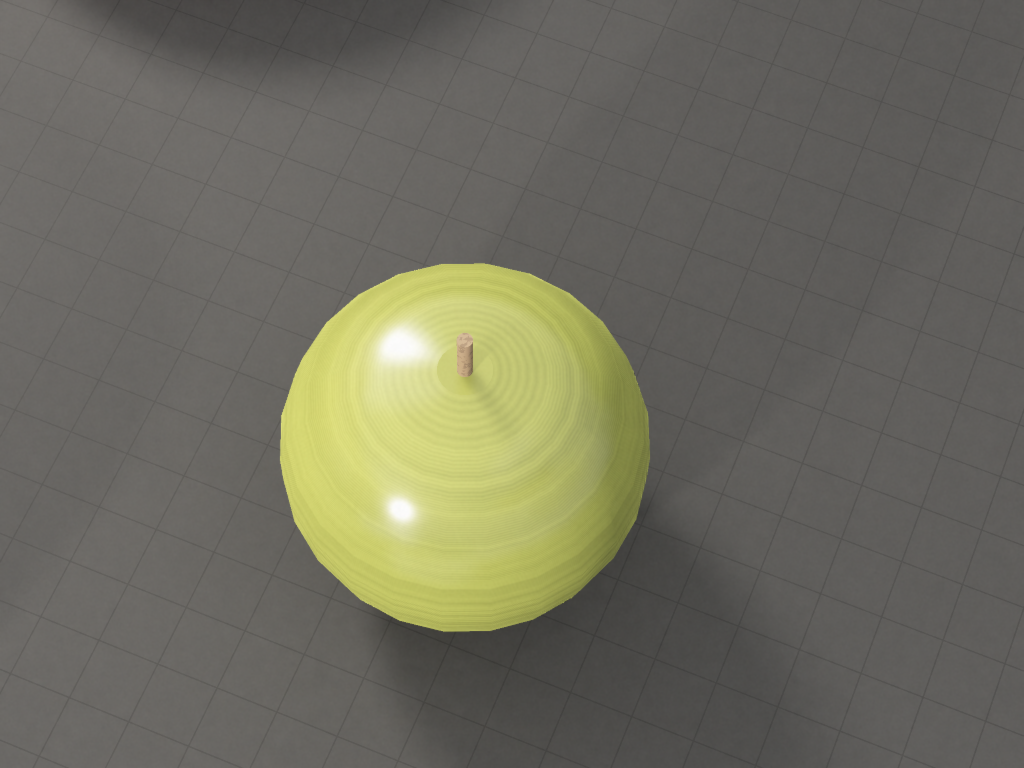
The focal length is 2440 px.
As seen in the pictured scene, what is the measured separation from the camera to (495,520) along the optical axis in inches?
14.89

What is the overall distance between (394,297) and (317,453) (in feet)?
0.093

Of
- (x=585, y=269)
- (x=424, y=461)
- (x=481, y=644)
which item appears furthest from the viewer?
(x=585, y=269)

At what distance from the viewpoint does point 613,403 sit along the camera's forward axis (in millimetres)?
389

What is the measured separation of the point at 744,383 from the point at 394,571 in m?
0.090

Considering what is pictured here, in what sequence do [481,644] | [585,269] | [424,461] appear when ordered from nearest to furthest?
[424,461], [481,644], [585,269]

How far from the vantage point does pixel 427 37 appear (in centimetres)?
47.6

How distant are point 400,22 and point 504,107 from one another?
0.028 metres

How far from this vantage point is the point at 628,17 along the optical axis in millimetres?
479

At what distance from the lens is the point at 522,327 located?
386 millimetres

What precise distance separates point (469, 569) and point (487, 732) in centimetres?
4.4

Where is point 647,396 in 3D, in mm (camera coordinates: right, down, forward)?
(25, 2, 442)

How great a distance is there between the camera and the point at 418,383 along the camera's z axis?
14.96 inches

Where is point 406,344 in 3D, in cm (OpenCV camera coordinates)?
(-1.7, -0.6, 38.4)

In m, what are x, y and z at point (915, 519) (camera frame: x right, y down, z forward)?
(0.071, 0.024, 0.432)

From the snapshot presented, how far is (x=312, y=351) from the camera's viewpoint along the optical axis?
0.397 m

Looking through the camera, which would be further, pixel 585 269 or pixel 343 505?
pixel 585 269

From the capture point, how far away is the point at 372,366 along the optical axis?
38.4 cm

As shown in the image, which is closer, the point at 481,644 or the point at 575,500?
the point at 575,500

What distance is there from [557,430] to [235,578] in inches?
2.98

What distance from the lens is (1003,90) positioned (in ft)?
1.550

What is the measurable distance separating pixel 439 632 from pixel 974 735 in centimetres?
9.3

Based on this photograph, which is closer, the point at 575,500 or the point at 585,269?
the point at 575,500
